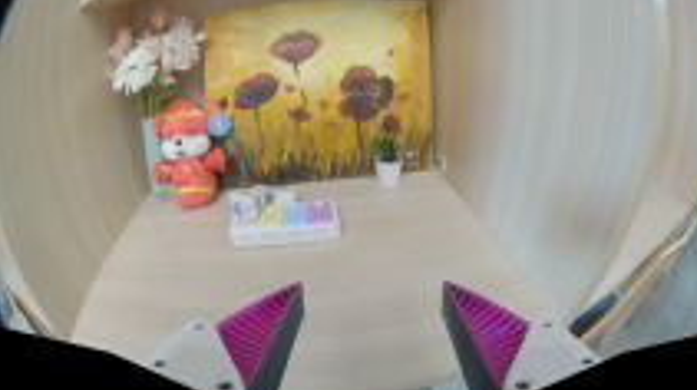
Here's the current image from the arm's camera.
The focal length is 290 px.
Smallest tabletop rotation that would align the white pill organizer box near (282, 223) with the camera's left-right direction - 7 degrees
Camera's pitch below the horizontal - 31 degrees
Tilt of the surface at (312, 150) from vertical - 11 degrees
